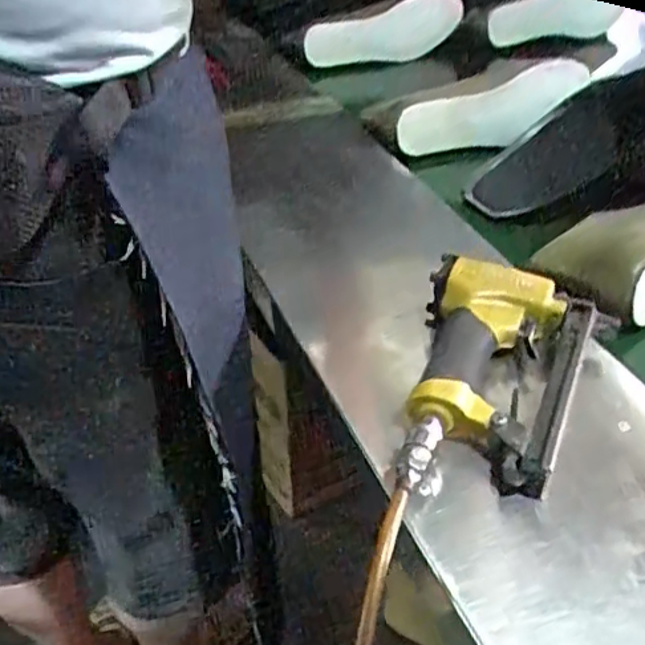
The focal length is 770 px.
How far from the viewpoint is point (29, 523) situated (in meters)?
0.794

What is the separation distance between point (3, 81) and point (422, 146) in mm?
622

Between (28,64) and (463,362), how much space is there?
1.178 feet

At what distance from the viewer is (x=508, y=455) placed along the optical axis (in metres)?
0.497

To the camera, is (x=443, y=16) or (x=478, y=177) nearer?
(x=478, y=177)

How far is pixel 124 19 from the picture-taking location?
20.74 inches

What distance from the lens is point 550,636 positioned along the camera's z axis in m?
0.420

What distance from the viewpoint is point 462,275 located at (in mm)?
620

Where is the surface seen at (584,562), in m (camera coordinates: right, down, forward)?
(0.154, 0.141, 0.454)

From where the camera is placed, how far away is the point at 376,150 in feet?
3.191

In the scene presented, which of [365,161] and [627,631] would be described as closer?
[627,631]

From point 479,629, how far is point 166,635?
73.2cm

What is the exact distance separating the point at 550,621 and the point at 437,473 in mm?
123

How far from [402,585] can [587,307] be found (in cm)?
56.3

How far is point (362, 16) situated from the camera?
3.962 feet

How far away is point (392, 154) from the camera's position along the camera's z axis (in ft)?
3.214

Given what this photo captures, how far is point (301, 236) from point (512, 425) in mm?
574

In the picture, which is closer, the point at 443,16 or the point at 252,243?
the point at 252,243

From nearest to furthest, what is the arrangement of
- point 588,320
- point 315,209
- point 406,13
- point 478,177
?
point 588,320
point 478,177
point 315,209
point 406,13

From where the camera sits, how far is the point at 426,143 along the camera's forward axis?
100.2cm

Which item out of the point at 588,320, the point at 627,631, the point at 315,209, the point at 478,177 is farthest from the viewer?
the point at 315,209

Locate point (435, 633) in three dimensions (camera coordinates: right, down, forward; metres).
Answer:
(0.148, 0.406, 1.003)

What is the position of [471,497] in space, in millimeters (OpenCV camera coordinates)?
(97, 113, 499)
